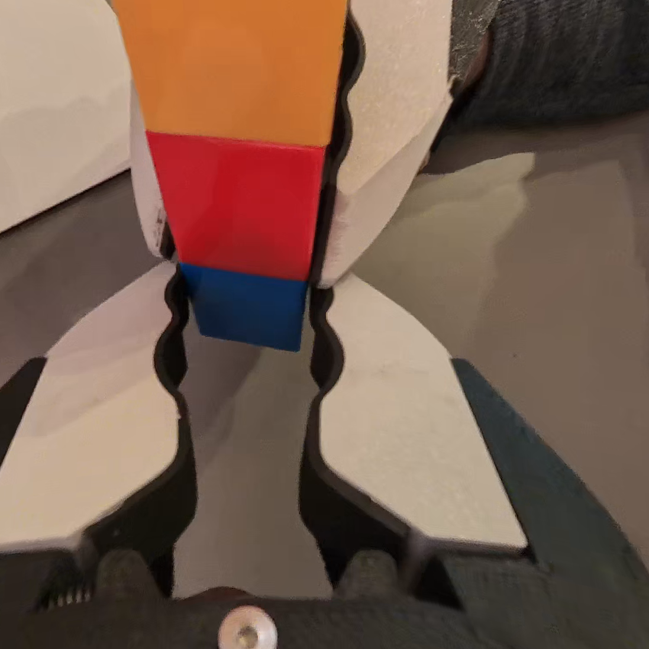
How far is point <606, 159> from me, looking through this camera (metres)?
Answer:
0.334
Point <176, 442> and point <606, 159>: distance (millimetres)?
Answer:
351
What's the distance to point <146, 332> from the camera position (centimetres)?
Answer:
9.4
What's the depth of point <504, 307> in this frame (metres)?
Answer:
0.279
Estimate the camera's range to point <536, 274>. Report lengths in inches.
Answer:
11.5
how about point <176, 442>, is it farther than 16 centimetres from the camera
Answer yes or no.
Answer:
no
